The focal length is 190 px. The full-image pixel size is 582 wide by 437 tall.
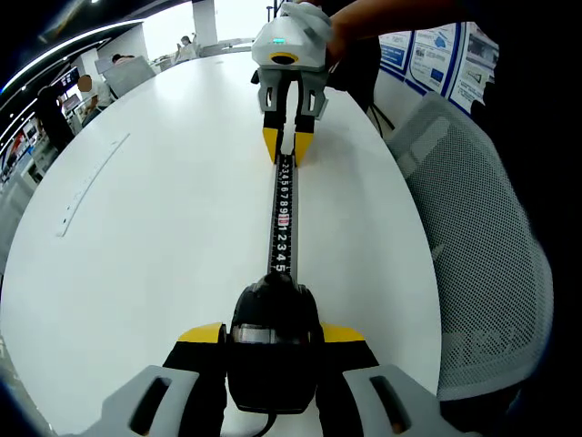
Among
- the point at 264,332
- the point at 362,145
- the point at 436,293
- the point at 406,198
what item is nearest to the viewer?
the point at 264,332

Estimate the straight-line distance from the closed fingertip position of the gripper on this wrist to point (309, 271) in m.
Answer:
0.066

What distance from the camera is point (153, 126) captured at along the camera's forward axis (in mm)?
355

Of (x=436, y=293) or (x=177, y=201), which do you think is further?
(x=177, y=201)

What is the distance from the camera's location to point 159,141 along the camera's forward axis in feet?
1.005

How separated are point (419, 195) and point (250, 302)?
304 mm

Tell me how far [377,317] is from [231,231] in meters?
0.169

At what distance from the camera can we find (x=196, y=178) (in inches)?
9.40

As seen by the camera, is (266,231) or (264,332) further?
(266,231)

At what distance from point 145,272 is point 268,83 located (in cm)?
26.8

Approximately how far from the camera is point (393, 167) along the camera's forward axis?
0.249 m

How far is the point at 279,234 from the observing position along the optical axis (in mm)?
191

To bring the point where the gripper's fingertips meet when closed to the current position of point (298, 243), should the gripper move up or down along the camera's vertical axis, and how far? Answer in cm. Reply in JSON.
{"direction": "up", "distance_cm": 4.7}

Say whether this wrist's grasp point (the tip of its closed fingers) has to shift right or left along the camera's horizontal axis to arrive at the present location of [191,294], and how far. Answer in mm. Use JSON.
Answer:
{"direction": "left", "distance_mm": 89}

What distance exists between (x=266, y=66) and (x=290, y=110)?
0.175 m

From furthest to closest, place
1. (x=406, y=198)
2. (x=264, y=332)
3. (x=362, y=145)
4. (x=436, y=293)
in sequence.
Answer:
(x=362, y=145), (x=406, y=198), (x=436, y=293), (x=264, y=332)

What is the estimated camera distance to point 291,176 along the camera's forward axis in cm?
23.1

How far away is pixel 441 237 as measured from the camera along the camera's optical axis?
0.201m

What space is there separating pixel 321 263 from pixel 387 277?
7.1 centimetres

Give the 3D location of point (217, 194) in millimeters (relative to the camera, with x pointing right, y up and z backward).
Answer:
(-77, 45, -223)

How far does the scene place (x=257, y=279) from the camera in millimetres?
171

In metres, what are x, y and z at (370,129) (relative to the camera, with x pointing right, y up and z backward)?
(0.174, 0.197, -0.306)

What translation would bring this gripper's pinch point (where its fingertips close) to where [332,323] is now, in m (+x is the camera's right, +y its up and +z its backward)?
(0.041, -0.021, -0.034)

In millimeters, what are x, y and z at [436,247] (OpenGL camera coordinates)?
(220, -22, -205)

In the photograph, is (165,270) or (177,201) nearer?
(165,270)

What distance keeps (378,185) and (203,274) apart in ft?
0.780

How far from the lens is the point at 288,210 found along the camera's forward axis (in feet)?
0.674
